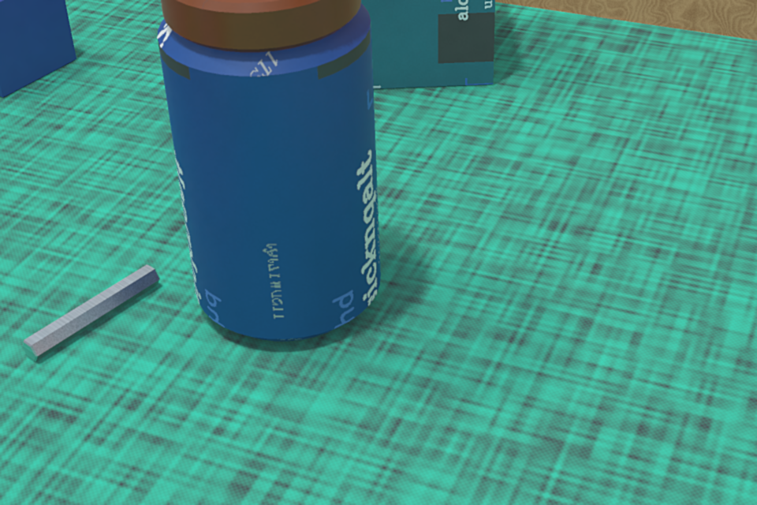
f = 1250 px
(1) In this picture, how far from the camera is point 587,231, in cm?
Solution: 46.0 cm.
(2) Length of the straight line joining point 587,231 and point 479,44, in cm?
Solution: 11.9 cm.
(3) From where this photo was taken, how far away is point 362,90, in cm?
Solution: 37.3 cm.
